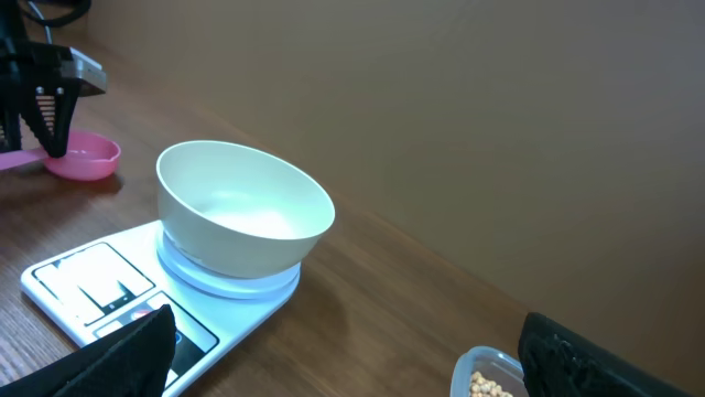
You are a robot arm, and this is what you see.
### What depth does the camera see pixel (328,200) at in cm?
37.4

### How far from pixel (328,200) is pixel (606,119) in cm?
40.7

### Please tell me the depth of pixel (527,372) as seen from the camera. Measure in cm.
9.2

